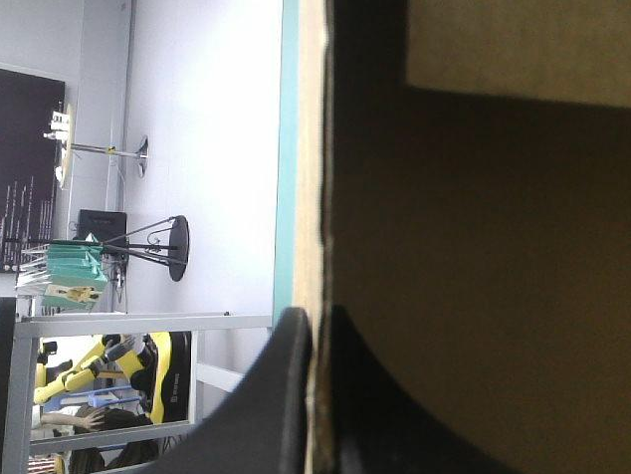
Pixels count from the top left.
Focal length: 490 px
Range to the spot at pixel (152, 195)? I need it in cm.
roughly 350.5cm
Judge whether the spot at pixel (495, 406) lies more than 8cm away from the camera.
yes
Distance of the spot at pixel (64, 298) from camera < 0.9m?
no
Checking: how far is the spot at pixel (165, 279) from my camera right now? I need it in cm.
roughly 312.2cm
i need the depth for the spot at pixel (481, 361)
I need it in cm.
roughly 14.9cm
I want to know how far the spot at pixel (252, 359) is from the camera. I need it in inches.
roughly 82.7in
